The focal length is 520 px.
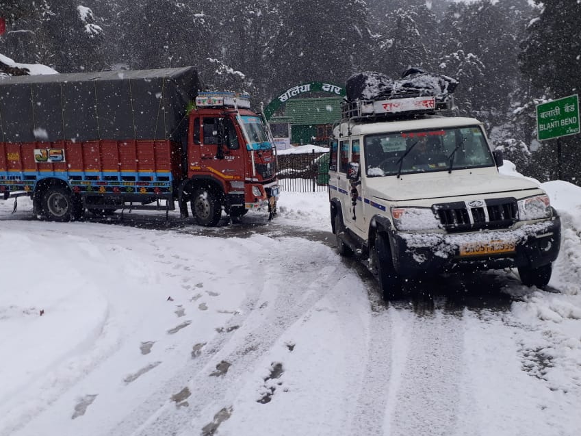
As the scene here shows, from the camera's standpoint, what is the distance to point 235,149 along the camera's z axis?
1325cm

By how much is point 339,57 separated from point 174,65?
50.7 ft

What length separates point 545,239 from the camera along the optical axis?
6.08 m

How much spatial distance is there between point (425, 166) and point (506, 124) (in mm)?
57290

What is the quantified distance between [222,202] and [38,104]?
19.7 feet

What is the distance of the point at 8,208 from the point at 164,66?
3117cm

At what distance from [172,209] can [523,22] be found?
185 ft

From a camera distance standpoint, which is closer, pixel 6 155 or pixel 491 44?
pixel 6 155

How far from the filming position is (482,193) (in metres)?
6.23

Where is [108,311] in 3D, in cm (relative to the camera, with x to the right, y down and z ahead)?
(-234, 121, 663)

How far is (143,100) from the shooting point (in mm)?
13620

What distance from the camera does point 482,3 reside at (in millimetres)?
60052

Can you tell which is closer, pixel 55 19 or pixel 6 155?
pixel 6 155

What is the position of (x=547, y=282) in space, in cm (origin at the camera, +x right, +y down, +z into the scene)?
(327, 82, 665)

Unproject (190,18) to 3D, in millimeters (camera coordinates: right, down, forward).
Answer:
(-9165, -18225, 48038)

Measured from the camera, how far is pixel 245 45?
57814 mm

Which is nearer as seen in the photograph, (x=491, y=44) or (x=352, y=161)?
(x=352, y=161)

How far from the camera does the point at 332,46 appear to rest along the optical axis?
49058 mm

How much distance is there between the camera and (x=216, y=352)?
535 centimetres

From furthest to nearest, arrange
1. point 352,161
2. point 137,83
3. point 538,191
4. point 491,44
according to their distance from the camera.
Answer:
point 491,44 → point 137,83 → point 352,161 → point 538,191

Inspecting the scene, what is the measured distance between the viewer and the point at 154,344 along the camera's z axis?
18.5 ft

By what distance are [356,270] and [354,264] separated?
1.66ft

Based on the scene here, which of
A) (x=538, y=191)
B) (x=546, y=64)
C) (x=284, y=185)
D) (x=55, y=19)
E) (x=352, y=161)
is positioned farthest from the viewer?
(x=55, y=19)
